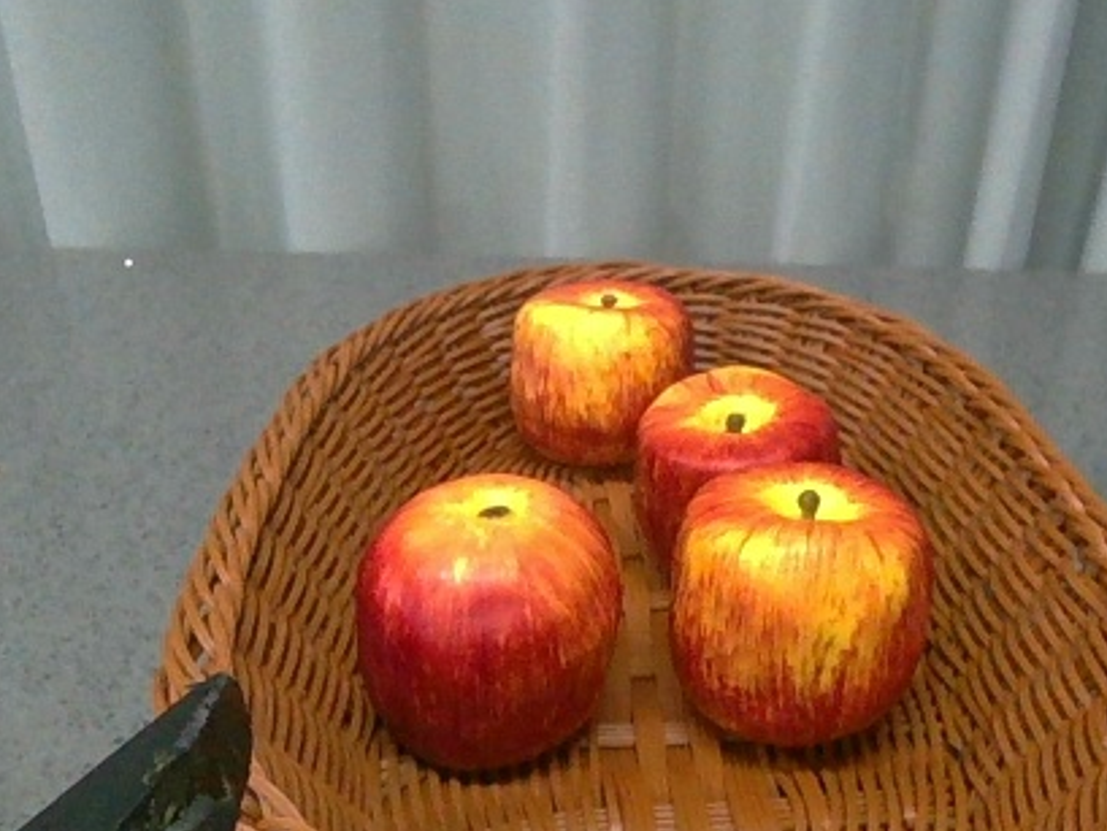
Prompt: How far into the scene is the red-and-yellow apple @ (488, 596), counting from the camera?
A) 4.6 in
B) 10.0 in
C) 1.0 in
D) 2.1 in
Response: B) 10.0 in

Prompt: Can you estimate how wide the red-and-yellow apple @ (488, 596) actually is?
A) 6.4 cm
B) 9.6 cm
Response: A) 6.4 cm

